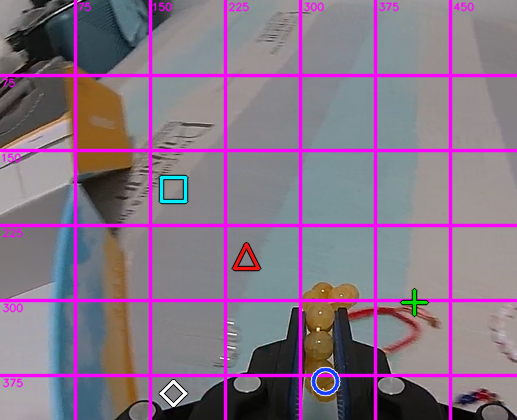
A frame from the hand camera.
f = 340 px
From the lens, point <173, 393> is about twenty-six centimetres away.
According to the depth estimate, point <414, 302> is twenty-seven centimetres from the camera.
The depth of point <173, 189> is forty-five centimetres.
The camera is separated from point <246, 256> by thirty-five centimetres.
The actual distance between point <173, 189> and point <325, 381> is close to thirty-eight centimetres.
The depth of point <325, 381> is ten centimetres.
